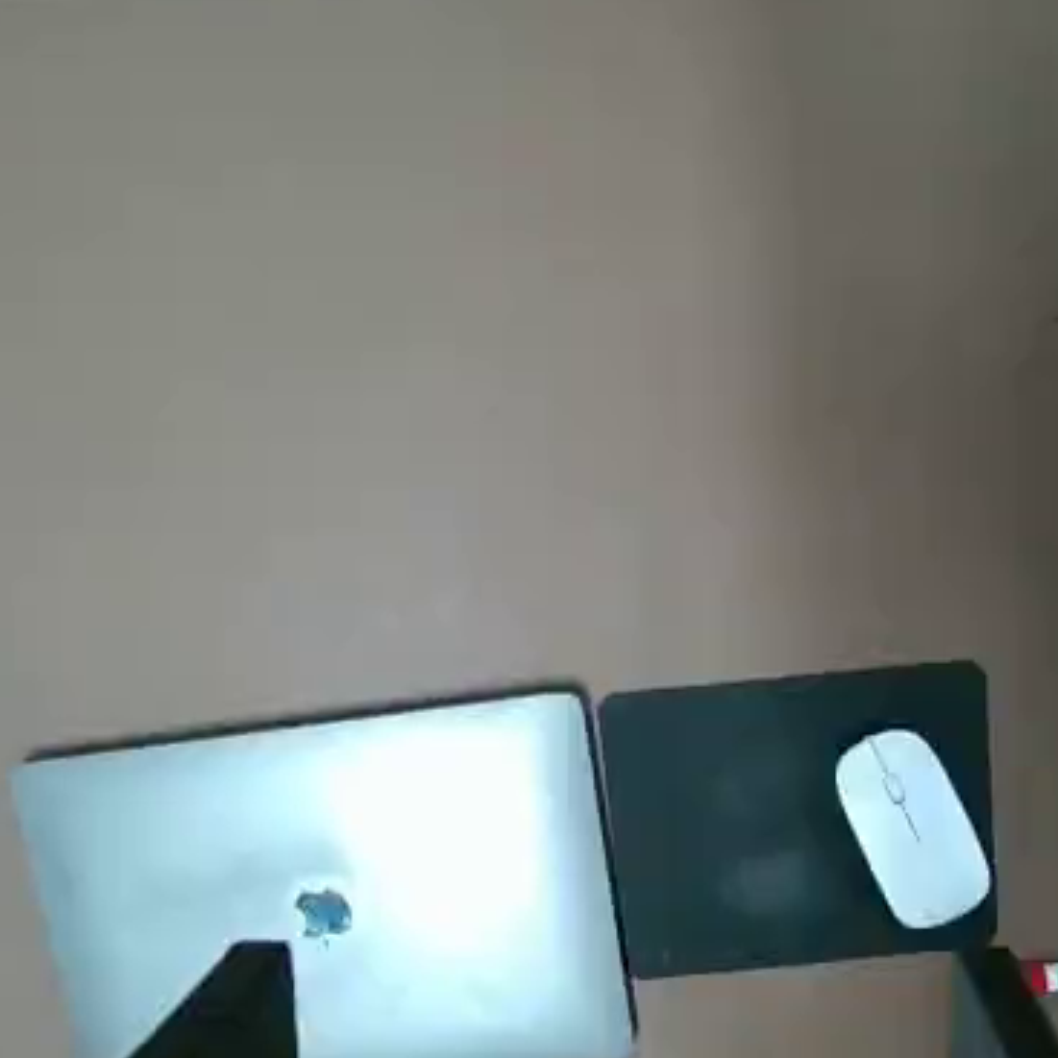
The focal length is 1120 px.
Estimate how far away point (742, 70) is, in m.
0.554
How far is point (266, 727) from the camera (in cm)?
59.5
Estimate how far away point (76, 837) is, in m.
0.595
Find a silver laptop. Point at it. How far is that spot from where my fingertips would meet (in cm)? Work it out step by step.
Where the fingertips would meet: pixel (632, 961), depth ≈ 15.6 cm
Silver laptop: pixel (428, 854), depth ≈ 59.9 cm
Forward = object depth − fingertip depth = 59.9 − 15.6 = 44.3 cm
Right of the fingertips ≈ -13.3 cm
Down from the fingertips ≈ 8.7 cm
Straight-line distance = √(forward² + right² + down²) = √(44.3² + (-13.3)² + 8.7²) = 47.1 cm
